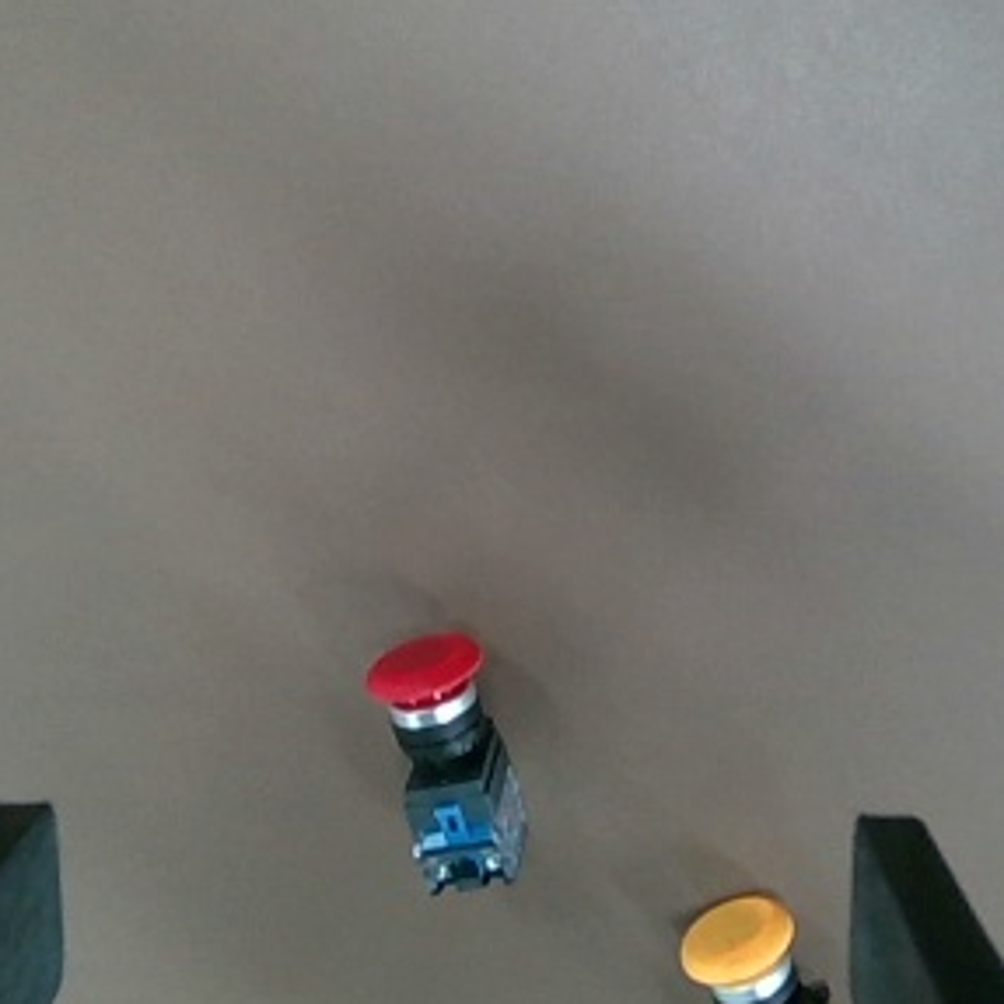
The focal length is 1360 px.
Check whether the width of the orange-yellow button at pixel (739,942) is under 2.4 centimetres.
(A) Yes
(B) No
(B) No
